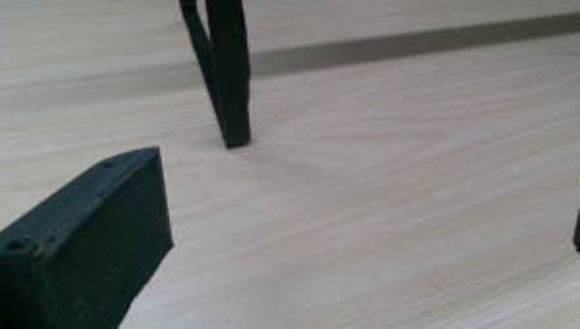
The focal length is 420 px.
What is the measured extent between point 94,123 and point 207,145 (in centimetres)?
6.8

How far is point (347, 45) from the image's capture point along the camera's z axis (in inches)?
12.47

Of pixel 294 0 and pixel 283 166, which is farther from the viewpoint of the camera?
pixel 294 0

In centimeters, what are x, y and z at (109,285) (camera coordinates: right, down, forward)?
(-3.2, 2.1, 8.0)

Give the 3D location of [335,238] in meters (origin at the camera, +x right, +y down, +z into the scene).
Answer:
(0.019, 0.029, 0.170)

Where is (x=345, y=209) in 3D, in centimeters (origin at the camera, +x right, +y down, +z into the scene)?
(2.4, 1.9, 18.2)

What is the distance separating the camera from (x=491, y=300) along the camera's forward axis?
0.144m

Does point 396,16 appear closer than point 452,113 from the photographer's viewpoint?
No

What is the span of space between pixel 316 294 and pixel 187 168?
92 millimetres

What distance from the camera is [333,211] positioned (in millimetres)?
181

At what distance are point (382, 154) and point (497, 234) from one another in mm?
67

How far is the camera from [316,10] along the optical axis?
14.98 inches

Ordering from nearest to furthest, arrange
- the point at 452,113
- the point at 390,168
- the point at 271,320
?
1. the point at 271,320
2. the point at 390,168
3. the point at 452,113

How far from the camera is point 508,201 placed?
18.1 centimetres

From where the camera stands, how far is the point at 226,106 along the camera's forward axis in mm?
201

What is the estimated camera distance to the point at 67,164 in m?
0.214

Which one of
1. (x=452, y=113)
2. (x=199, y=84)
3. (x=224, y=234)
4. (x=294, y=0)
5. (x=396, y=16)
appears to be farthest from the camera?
(x=294, y=0)

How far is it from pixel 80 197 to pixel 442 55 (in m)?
0.281

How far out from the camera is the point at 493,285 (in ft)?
0.488

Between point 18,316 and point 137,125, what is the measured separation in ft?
0.599

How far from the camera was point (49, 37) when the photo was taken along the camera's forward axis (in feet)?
1.110

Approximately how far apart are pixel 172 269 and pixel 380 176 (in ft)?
0.324

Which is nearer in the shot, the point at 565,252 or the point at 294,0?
the point at 565,252
